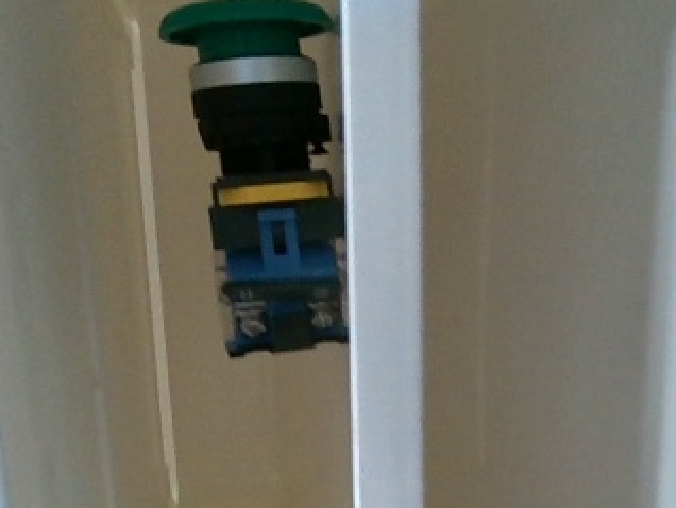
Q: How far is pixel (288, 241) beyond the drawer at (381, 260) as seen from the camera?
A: Close to 6 cm.
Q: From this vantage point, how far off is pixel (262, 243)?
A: Close to 19 cm.
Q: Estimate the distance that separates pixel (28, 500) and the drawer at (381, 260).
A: Best guess: 7 cm.
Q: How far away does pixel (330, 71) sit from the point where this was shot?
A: Maybe 21 cm.
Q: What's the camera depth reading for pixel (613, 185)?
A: Estimated at 19 cm.
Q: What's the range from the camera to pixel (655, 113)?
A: 17 cm.
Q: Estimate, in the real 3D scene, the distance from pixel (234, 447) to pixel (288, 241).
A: About 27 cm.
